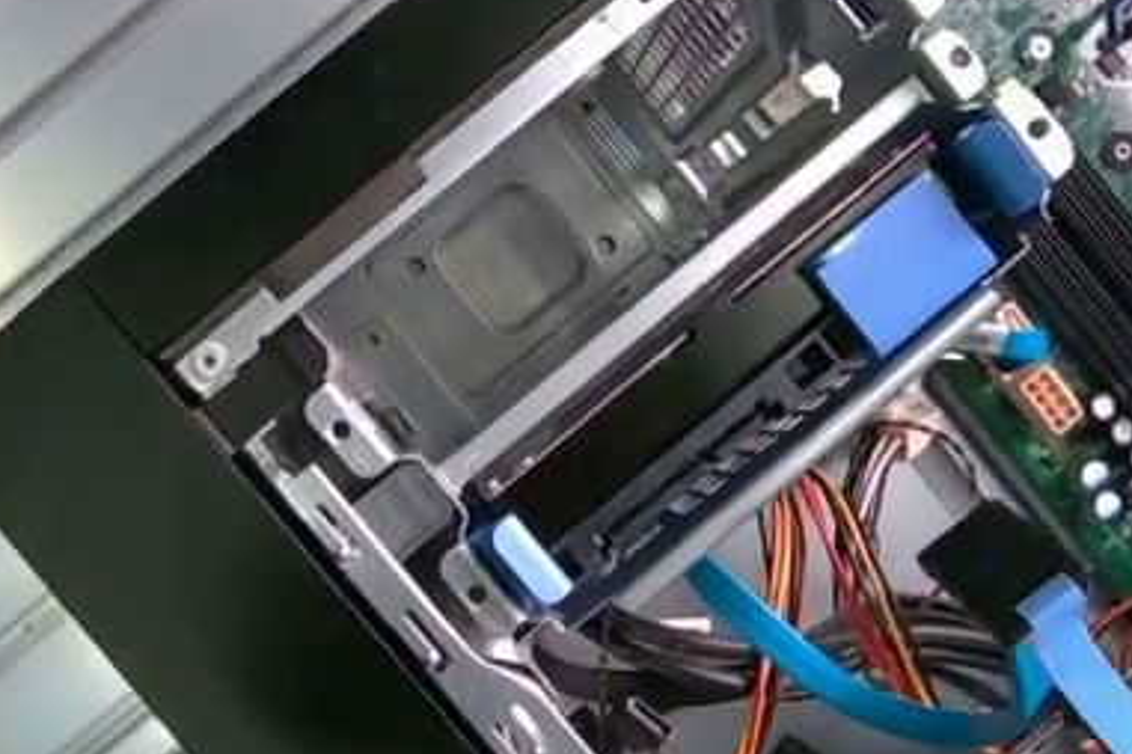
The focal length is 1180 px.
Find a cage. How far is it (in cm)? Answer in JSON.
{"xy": [521, 262], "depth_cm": 35.6}
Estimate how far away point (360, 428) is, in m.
0.200
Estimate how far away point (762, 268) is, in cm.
20.4
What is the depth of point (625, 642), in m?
0.290
